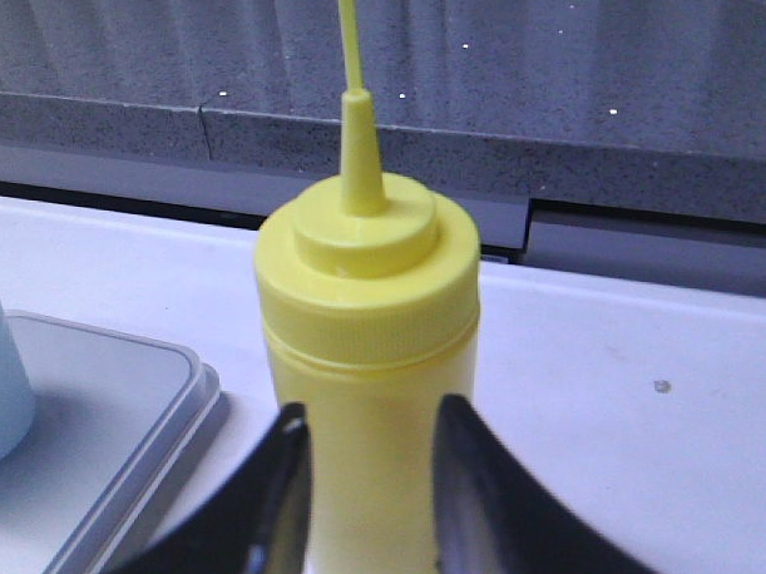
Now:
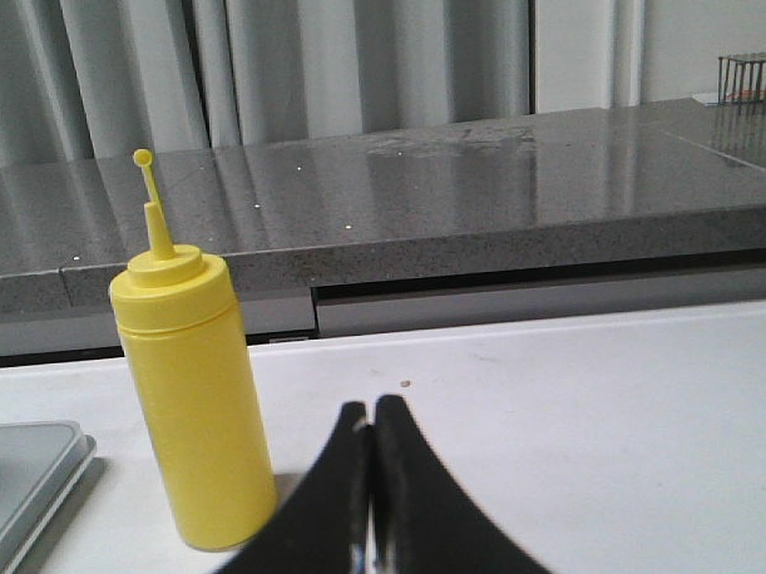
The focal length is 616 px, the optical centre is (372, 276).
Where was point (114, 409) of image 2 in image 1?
[249, 315]
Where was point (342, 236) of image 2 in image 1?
[607, 128]
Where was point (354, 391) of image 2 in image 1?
[577, 379]
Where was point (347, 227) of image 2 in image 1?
[612, 112]
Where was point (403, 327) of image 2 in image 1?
[653, 276]
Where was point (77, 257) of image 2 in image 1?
[224, 92]
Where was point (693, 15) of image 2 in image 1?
out of view
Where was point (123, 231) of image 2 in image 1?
[286, 58]
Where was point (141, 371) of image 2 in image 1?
hidden
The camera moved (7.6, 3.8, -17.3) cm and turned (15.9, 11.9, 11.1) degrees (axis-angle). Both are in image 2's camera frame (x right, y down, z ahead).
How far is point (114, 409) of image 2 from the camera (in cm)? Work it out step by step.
In image 1: (249, 315)
Lens distortion: small
Without the rotation = (249, 315) rotated by (-15.9, -11.9, -11.1) degrees = (124, 544)
Parallax in y = 544 − 409 = 135 px
Pixels from centre = 544 − 276 = 268 px
Depth = (focal length × move down − pixels from centre × move ahead) / parallax = (616 × 3.8 − 268 × (-17.3)) / 135 = (2340.8 − (-4636.4)) / 135 = 6977.2 / 135 = 51.7 cm
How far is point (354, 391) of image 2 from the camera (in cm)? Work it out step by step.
In image 1: (577, 379)
Lens distortion: small
Without the rotation = (577, 379) rotated by (-15.9, -11.9, -11.1) degrees = (486, 525)
Parallax in y = 525 − 391 = 134 px
Pixels from centre = 525 − 276 = 249 px
Depth = (focal length × move down − pixels from centre × move ahead) / parallax = (616 × 3.8 − 249 × (-17.3)) / 134 = (2340.8 − (-4307.7)) / 134 = 6648.5 / 134 = 49.6 cm
